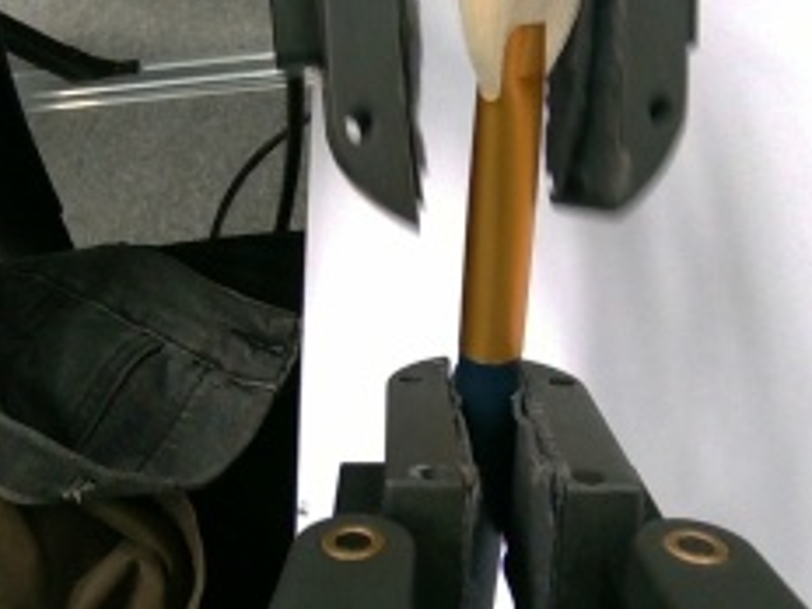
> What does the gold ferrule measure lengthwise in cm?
3.7 centimeters
